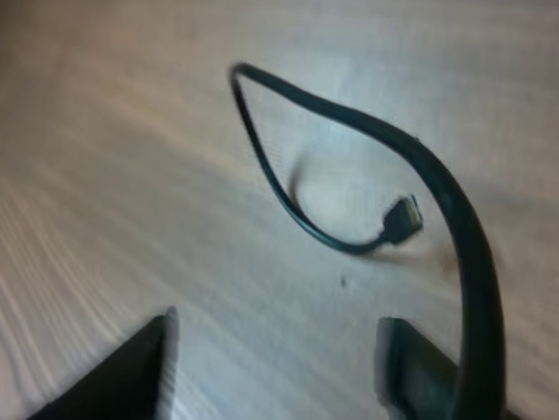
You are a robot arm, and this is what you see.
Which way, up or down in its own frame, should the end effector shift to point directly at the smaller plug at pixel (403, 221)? down
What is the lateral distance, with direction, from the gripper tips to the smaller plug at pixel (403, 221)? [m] 0.061 to the right
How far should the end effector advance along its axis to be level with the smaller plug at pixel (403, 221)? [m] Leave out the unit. 0.130
